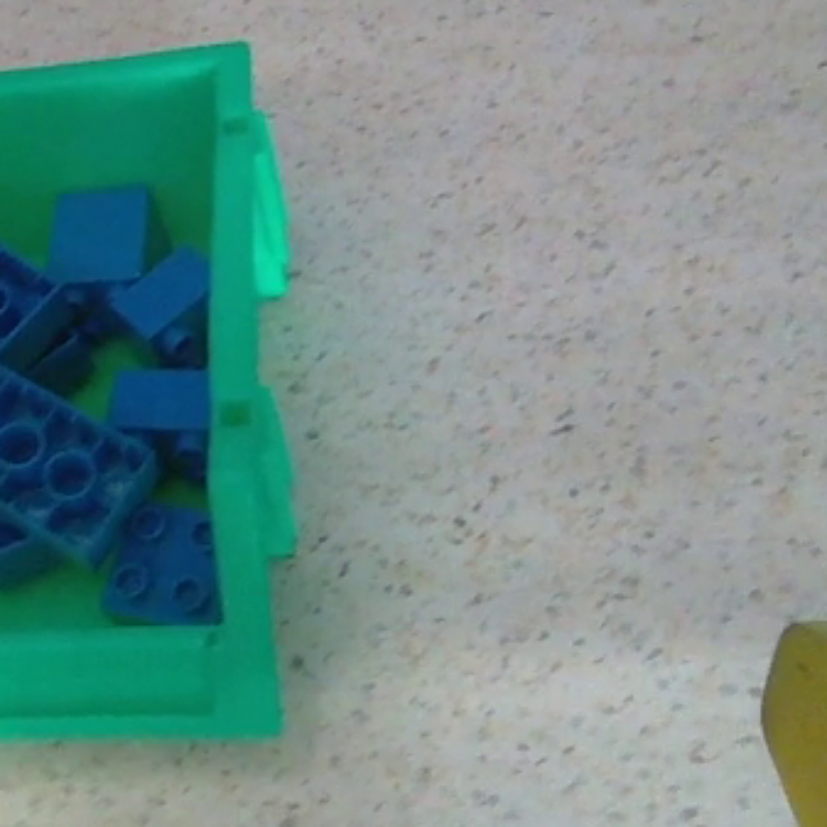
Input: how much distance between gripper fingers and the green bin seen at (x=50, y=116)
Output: 9.0 in.
